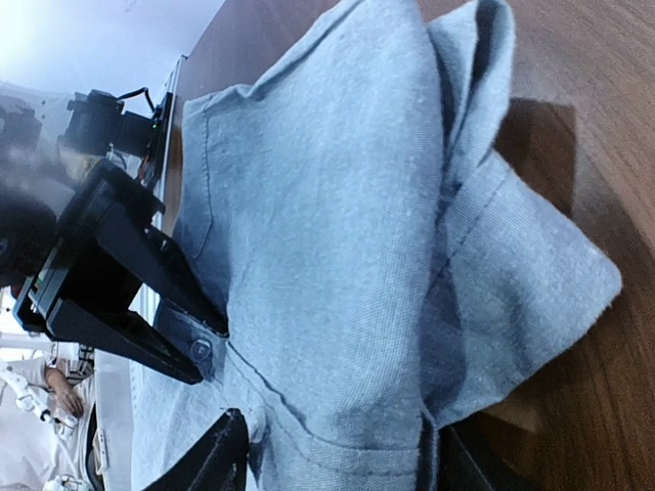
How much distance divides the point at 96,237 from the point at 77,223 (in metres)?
0.017

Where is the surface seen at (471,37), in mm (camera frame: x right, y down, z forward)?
(41, -61, 84)

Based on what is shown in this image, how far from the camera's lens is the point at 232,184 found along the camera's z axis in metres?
0.158

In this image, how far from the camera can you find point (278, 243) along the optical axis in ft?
0.402

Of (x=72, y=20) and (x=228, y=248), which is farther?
(x=72, y=20)

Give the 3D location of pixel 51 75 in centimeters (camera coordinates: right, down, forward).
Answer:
(-56.1, -33.6, 47.6)

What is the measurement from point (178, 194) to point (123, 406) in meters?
0.306

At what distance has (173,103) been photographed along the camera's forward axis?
47.1cm

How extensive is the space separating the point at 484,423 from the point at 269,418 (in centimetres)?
6.2

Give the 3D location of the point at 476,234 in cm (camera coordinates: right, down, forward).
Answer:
(3.5, -0.2, 8.0)

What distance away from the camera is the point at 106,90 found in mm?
565

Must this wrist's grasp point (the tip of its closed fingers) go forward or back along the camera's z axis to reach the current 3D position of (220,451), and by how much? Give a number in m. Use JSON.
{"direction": "back", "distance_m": 0.025}

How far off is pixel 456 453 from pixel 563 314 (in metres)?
0.040

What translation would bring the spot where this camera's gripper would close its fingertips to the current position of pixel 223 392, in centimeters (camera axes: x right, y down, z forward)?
(-5.0, 1.2, 4.8)

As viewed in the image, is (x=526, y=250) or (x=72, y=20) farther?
(x=72, y=20)

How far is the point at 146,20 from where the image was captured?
46.5 cm

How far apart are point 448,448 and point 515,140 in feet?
0.291

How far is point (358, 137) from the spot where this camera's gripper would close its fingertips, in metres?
0.084

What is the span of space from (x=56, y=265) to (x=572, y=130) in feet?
0.691

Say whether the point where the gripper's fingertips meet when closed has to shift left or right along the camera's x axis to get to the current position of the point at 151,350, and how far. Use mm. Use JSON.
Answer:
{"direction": "left", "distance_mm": 84}

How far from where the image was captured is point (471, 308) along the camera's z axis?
3.15 inches

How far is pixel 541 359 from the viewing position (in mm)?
69

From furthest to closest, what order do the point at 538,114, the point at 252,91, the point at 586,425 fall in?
the point at 252,91, the point at 538,114, the point at 586,425

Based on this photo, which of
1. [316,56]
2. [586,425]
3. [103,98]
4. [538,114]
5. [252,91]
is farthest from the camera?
[103,98]

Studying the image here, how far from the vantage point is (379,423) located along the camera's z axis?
0.069 meters

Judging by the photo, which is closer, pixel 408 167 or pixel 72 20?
pixel 408 167

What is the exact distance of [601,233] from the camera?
0.071m
